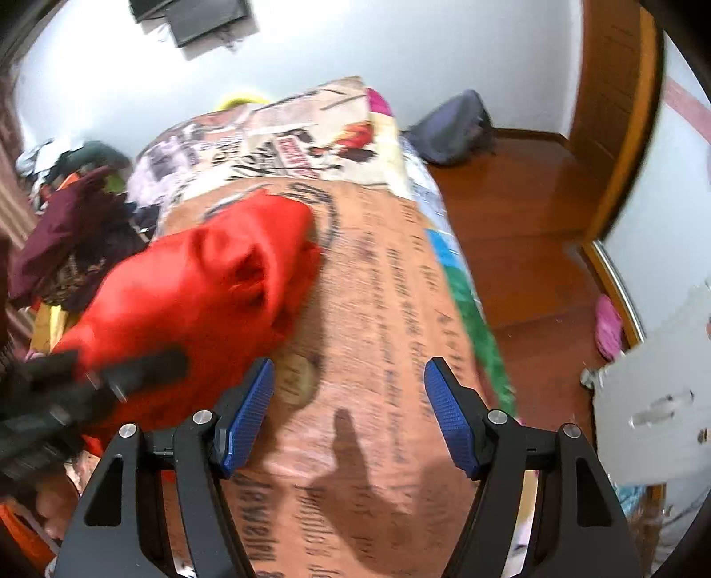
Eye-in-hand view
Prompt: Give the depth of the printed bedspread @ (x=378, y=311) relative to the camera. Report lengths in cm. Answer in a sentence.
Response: From where the picture was taken, the printed bedspread @ (x=378, y=311) is about 23.3 centimeters away.

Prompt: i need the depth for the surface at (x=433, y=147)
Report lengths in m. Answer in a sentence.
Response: Along the camera's viewing axis, the surface at (x=433, y=147) is 1.160 meters out.

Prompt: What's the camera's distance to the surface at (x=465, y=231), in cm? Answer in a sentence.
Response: The distance between the lens and the surface at (x=465, y=231) is 99.6 centimeters.

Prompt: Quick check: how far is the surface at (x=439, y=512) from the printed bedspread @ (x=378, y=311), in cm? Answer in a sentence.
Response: A straight line from the surface at (x=439, y=512) to the printed bedspread @ (x=378, y=311) would be 16.8 centimeters long.

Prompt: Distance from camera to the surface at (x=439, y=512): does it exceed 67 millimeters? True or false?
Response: True

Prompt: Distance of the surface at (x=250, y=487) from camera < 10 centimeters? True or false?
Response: False

